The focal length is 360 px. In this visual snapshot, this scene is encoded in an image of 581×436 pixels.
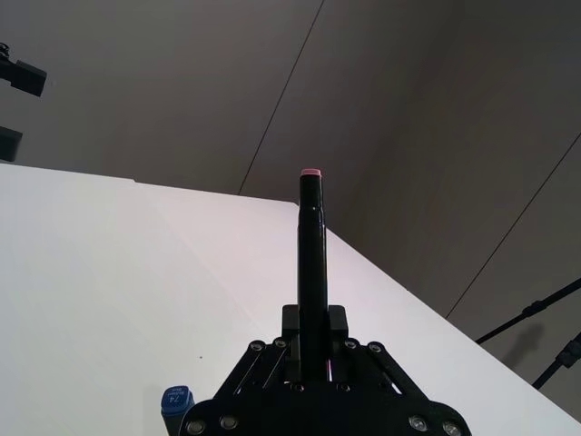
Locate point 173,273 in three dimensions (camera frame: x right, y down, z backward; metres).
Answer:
(-0.189, 0.086, -0.568)

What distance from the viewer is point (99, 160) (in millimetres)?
1316

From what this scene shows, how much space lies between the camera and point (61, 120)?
1.17 metres

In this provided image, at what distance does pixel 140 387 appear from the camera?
36.9 cm

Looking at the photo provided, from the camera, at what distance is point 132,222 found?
0.65 metres

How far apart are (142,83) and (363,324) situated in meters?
1.14

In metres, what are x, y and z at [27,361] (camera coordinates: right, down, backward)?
(-0.255, 0.137, -0.340)

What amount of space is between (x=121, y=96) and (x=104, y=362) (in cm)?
114.3

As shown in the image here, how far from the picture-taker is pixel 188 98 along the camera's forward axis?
1.44 metres

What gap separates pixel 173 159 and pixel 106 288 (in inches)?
45.30

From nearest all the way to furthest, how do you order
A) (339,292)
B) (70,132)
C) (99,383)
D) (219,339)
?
(99,383) → (219,339) → (339,292) → (70,132)

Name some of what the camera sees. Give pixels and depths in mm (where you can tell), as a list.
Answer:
- blue-capped marker (179,407): 181 mm
- black pen (313,263)

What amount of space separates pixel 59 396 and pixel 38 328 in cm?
8.8

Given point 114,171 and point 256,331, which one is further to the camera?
point 114,171

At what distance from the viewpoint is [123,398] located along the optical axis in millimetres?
350

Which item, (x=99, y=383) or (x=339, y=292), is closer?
(x=99, y=383)

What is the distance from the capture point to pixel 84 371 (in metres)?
0.36

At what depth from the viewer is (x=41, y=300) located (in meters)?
0.41
